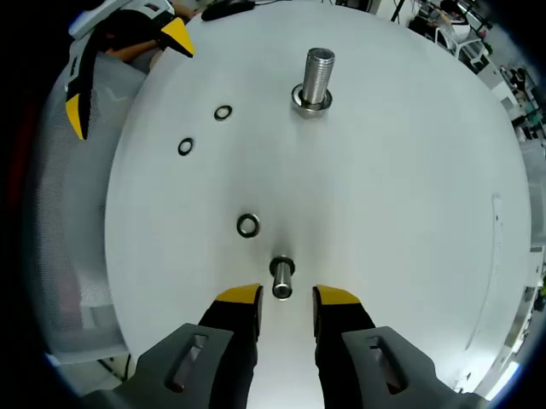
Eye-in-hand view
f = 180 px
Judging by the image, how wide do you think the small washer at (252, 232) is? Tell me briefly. Best guess: 0.018 m.
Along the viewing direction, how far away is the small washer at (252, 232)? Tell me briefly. Roughly 0.139 m from the viewpoint.
